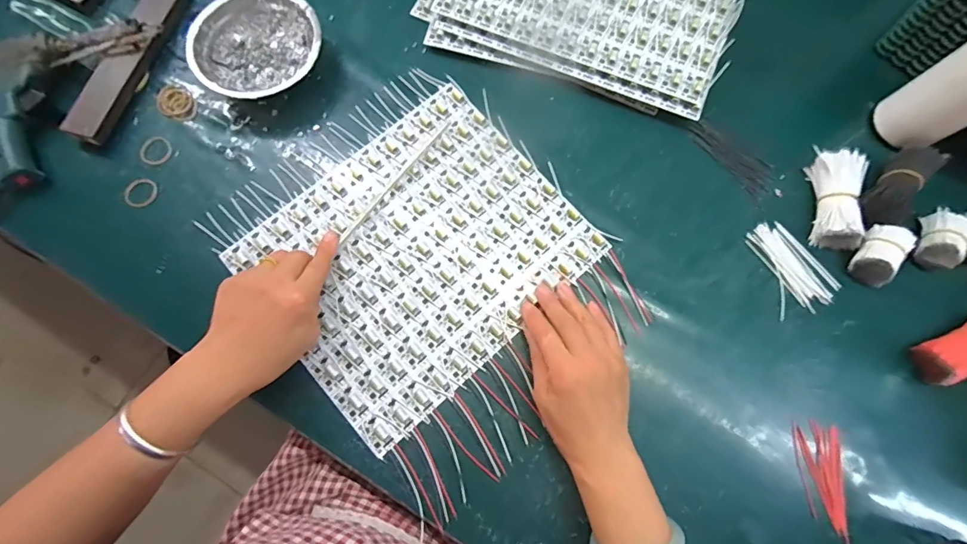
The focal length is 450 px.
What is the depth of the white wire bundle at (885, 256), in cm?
43.0
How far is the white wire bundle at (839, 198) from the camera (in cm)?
44.2
